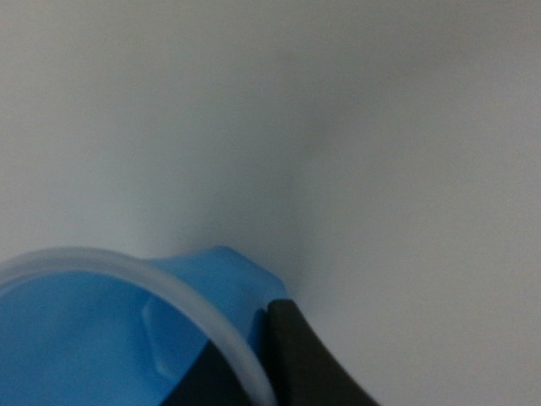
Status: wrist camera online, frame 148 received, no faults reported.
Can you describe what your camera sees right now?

The view is dim and blurry, and most of it is a plain greyish-white surface. At the lower left is a blue, cup-like object with a pale, curved rim, and dark parts that look like my gripper reach in from the bottom edge.

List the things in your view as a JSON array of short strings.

["blue cup-like object with a pale rim", "dark gripper parts", "plain greyish-white surface"]

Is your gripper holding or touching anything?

The dark gripper parts appear to be against a blue, cup-like object, though the blur makes it hard to tell whether it is held firmly.

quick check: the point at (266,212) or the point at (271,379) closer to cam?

point at (271,379)

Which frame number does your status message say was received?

The status message says frame 148 was received.

